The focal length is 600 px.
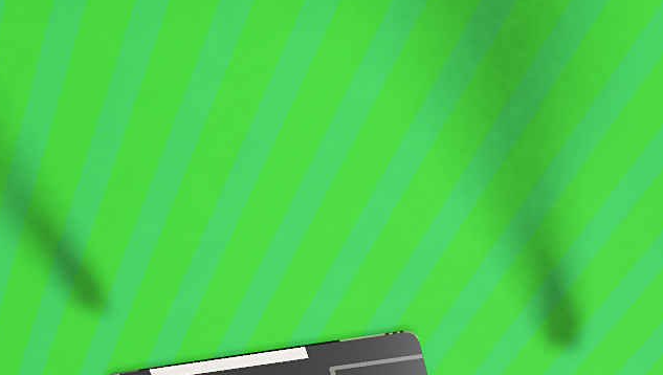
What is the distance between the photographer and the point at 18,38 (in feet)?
0.423

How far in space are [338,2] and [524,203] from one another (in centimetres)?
5.9

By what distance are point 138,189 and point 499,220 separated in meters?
0.083

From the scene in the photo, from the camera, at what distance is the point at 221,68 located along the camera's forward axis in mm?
126

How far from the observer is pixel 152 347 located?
0.161 m

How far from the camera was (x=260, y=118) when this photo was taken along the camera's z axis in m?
0.130

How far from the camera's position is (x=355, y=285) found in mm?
145

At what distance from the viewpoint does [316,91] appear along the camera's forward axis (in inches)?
4.95

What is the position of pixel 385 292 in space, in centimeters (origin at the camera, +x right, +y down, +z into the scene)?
(1.3, 2.5, 14.5)

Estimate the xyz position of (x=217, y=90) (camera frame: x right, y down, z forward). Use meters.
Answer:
(-0.024, -0.021, 0.128)

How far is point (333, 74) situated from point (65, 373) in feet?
0.370

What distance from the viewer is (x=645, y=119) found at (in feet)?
0.391

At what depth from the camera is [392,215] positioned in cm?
13.6

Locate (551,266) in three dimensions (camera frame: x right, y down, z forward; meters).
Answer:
(0.051, 0.018, 0.137)

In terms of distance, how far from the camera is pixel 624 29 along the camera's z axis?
11.2 centimetres
